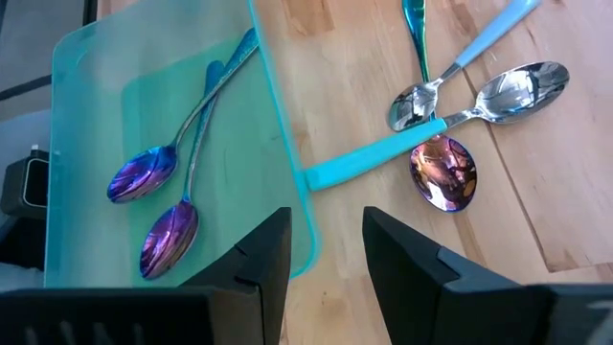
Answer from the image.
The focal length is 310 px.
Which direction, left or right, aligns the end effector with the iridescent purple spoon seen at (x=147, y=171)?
left
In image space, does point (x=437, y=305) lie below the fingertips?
yes
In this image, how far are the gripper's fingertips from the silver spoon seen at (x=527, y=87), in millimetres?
190
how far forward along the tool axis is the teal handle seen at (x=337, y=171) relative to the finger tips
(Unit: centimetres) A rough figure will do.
13
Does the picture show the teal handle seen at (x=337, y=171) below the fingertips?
no
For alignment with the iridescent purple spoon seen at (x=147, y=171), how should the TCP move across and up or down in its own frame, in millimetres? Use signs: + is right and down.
(-146, 37)
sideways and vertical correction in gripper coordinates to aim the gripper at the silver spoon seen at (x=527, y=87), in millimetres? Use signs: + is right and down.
(140, -35)
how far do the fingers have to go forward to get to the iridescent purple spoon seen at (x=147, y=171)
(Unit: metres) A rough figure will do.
0.15
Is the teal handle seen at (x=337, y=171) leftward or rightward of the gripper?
right
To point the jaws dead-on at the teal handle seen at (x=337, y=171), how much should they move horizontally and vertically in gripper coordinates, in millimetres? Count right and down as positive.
(13, 27)
